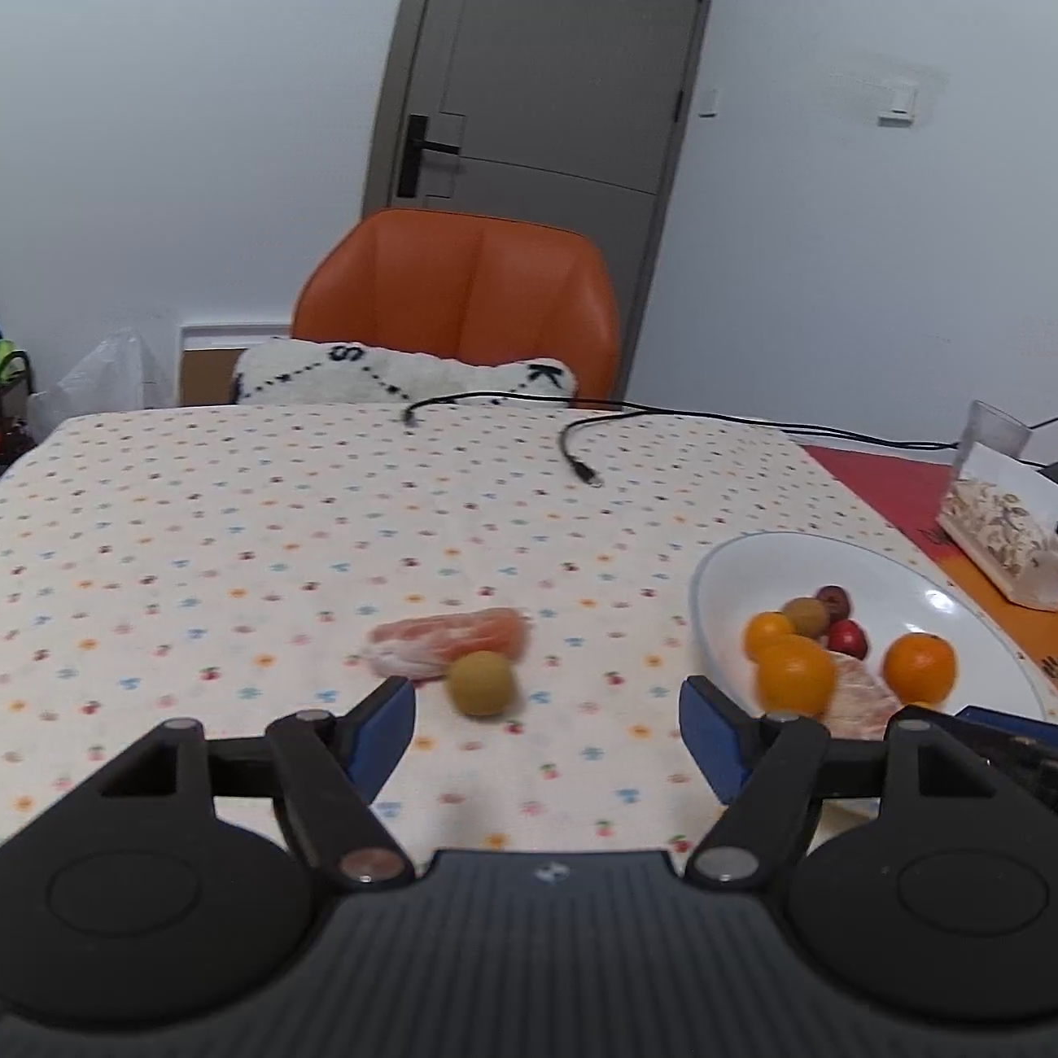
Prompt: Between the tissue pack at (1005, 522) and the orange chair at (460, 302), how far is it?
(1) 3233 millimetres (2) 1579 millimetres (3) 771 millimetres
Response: (3) 771 millimetres

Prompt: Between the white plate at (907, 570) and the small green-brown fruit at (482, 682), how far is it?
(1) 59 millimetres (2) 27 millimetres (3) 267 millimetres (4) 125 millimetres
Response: (3) 267 millimetres

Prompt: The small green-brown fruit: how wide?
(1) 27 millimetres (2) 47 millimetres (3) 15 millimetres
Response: (1) 27 millimetres

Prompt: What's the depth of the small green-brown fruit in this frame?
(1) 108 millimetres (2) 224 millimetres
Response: (2) 224 millimetres

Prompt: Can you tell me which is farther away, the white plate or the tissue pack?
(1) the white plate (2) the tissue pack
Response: (2) the tissue pack

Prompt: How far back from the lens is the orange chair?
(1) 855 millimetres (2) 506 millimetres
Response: (1) 855 millimetres

